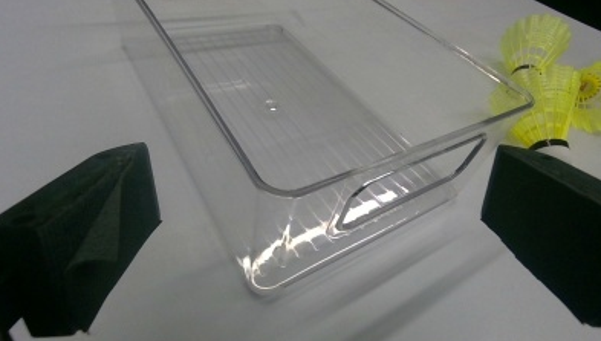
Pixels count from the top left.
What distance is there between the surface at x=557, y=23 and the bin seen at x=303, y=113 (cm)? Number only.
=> 29.0
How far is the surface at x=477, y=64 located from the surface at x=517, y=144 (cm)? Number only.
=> 12.6
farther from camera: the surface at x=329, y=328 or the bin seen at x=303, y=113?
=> bin seen at x=303, y=113
